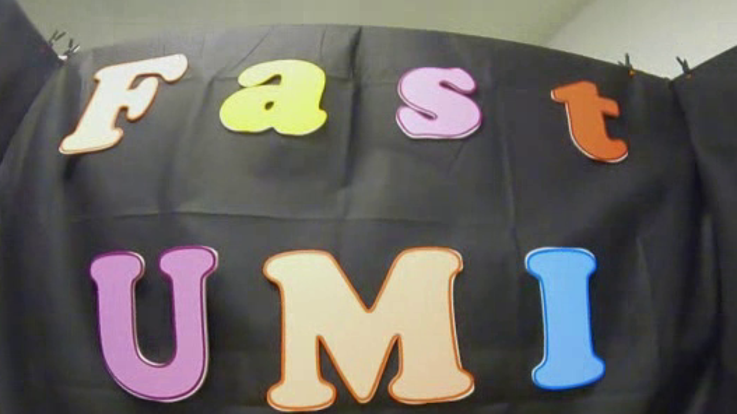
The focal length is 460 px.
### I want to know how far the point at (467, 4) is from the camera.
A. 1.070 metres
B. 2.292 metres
B

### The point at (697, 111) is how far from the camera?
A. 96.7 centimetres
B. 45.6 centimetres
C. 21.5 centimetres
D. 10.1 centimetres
A

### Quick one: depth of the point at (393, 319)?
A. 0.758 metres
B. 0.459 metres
A

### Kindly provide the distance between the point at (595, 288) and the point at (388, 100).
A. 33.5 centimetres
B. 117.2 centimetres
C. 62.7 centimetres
C

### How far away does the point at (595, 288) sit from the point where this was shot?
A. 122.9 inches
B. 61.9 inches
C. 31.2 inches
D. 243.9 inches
C

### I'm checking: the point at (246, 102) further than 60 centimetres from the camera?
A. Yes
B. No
A

